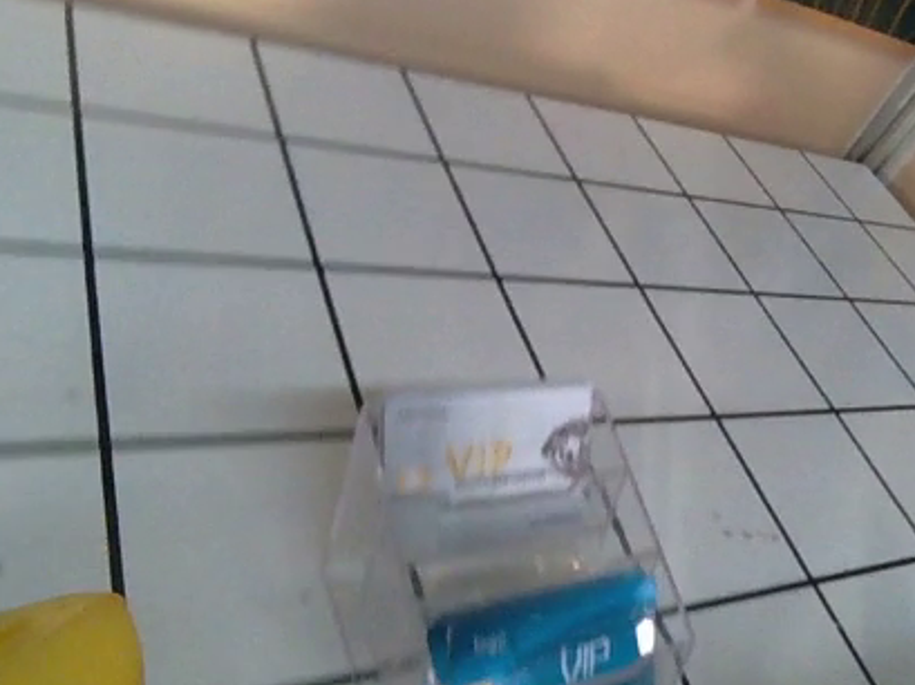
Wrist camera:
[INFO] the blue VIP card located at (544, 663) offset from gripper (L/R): 8 mm to the left
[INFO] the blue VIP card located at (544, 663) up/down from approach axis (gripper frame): 156 mm down
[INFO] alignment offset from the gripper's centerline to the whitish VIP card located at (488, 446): 28 mm to the left, 107 mm down
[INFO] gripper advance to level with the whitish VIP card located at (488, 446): 192 mm
